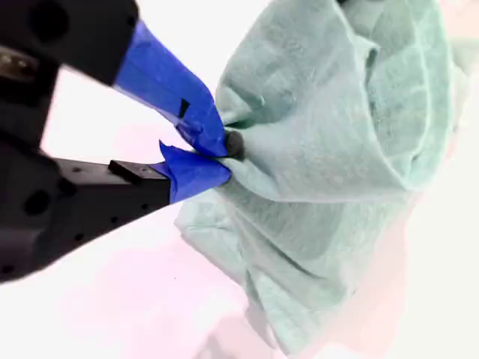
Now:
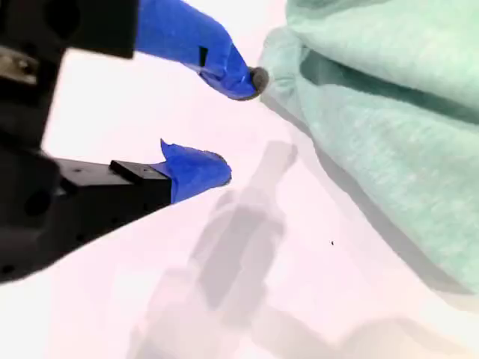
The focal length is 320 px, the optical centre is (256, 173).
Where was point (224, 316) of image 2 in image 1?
[108, 328]
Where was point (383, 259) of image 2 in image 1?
[208, 267]
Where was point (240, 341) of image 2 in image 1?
[117, 342]
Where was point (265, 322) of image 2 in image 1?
[136, 324]
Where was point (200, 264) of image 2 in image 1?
[95, 293]
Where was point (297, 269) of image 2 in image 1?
[161, 283]
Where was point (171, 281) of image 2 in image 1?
[70, 311]
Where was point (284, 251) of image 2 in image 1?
[156, 273]
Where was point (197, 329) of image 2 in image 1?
[86, 342]
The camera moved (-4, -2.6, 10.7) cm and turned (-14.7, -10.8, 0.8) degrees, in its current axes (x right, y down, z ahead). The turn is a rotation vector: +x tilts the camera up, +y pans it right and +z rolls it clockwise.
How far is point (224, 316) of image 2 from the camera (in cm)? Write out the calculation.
Same point in image 1: (108, 328)
Lens distortion: too large to triangulate
Estimated depth ≈ 17.3 cm
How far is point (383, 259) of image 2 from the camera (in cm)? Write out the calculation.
Same point in image 1: (208, 267)
Lens distortion: too large to triangulate
Estimated depth ≈ 13.2 cm
